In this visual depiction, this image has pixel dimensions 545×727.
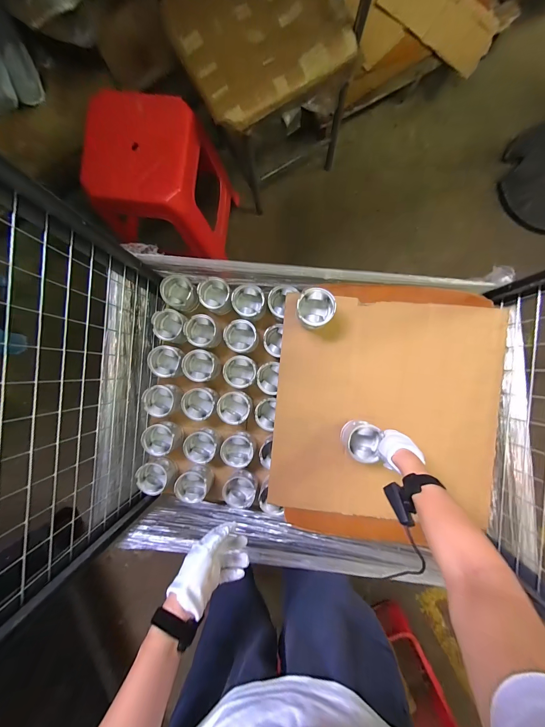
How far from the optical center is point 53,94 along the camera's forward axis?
0.996 meters

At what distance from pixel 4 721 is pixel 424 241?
206.1cm

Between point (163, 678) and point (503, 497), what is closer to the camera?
point (163, 678)

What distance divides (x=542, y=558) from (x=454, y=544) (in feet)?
1.436

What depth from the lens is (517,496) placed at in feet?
2.235

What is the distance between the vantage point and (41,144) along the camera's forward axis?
1022 mm

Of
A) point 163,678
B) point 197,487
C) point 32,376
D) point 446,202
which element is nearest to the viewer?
point 163,678

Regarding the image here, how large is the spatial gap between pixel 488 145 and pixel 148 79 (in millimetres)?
1275

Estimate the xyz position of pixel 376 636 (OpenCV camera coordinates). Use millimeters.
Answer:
(184, 485, 497)

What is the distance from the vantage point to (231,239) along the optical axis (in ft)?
3.864

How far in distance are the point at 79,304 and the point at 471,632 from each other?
75.5cm

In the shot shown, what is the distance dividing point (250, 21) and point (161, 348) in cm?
83.4

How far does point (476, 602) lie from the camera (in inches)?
11.84

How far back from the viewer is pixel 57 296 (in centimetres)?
50.9

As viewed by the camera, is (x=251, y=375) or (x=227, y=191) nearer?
(x=251, y=375)

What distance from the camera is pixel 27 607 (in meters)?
0.457

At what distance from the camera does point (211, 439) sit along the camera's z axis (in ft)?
2.566

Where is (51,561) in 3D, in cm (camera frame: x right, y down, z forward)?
(-42.3, 37.8, 52.4)

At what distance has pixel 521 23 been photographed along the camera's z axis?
115.8 centimetres

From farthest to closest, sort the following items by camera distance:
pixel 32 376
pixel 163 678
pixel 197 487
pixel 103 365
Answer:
pixel 197 487
pixel 103 365
pixel 32 376
pixel 163 678

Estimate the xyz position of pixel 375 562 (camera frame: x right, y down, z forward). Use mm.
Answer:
(247, 480, 678)

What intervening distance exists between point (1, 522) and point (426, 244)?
1.449m

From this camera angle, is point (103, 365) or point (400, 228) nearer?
point (103, 365)
